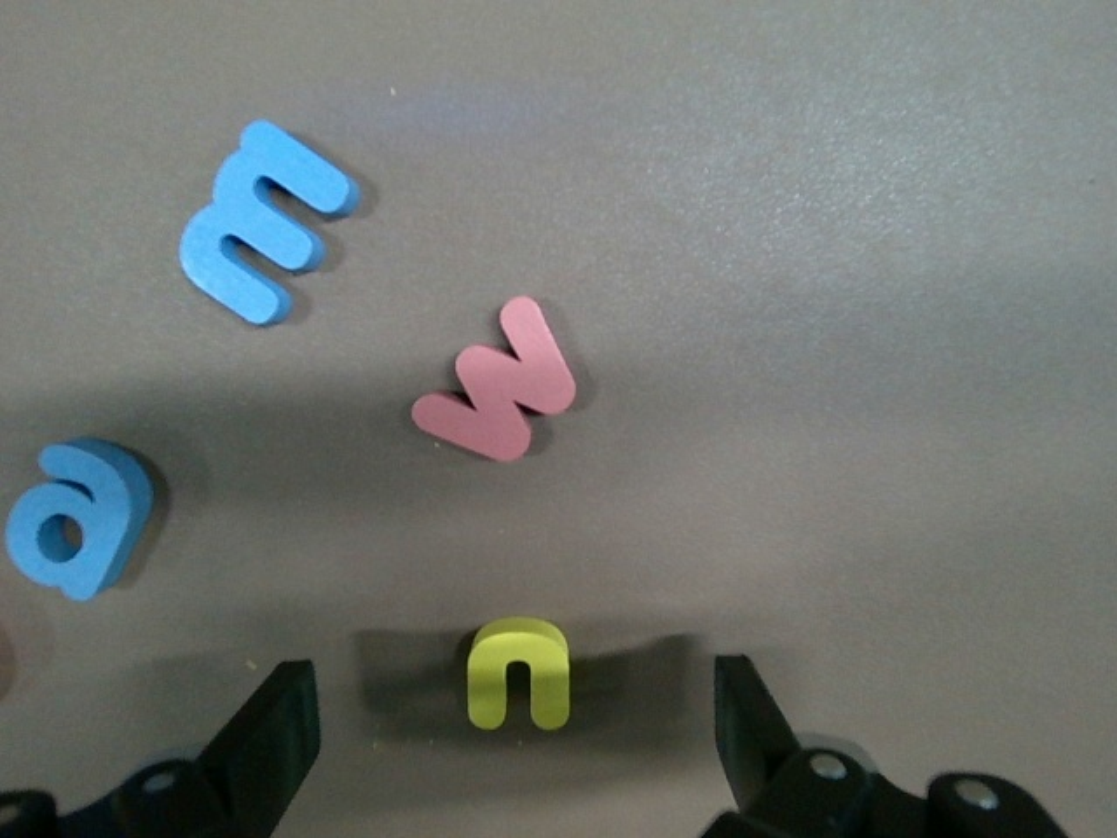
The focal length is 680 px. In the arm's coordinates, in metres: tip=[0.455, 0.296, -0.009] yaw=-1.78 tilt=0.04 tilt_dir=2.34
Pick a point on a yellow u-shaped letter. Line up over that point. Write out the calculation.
Yellow u-shaped letter: pixel (529, 641)
Going straight down, the gripper lands at: (517, 667)
Gap right in the image ≈ 0.004 m
Gap up in the image ≈ 0.012 m
Image right, in the arm's axes = (cos(yaw), sin(yaw)) = (cos(-1.78), sin(-1.78)) = (-0.208, -0.978)
Image up, in the arm's axes = (-sin(yaw), cos(yaw)) = (0.978, -0.208)
Move = gap right · image right + gap up · image up = 0.004 · (-0.208, -0.978) + 0.012 · (0.978, -0.208) = (0.011, -0.006) m
Target = tip + move = (0.455, 0.296) + (0.011, -0.006) = (0.466, 0.290) m
Distance to move = √(0.011² + (-0.006)²) = 0.013 m
Lined up to begin with (within 0.02 m)? 0.013 < 0.02, so yes
